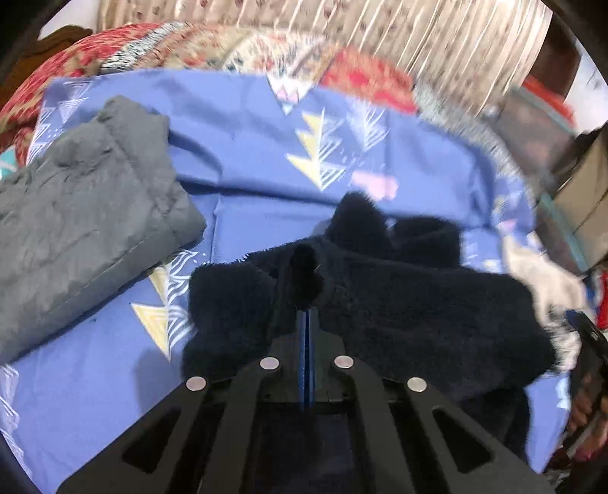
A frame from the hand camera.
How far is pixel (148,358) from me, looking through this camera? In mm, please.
179
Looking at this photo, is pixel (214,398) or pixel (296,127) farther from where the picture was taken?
pixel (296,127)
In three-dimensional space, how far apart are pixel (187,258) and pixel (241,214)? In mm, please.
94
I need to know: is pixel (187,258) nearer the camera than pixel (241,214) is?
yep
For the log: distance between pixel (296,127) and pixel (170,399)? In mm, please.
370
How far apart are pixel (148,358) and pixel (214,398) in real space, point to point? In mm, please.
177
